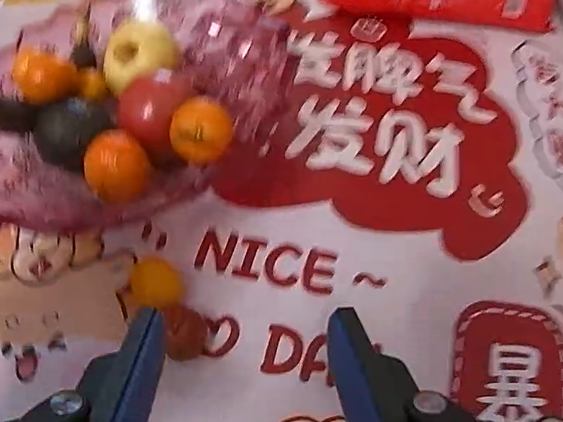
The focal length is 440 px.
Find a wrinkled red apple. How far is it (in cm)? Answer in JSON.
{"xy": [145, 109], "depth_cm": 28.5}
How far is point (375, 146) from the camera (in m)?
0.337
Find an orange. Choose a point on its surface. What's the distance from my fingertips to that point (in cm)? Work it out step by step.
Where the fingertips would meet: pixel (249, 324), depth ≈ 12.9 cm
Orange: pixel (118, 171), depth ≈ 27.1 cm
Ahead = object depth − fingertip depth = 27.1 − 12.9 = 14.2 cm
Right of the fingertips ≈ -8.2 cm
Down from the fingertips ≈ -5.7 cm
Distance = √(ahead² + right² + down²) = √(14.2² + (-8.2)² + (-5.7)²) = 17.4 cm
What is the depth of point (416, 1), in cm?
40.8
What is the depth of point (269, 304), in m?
0.272
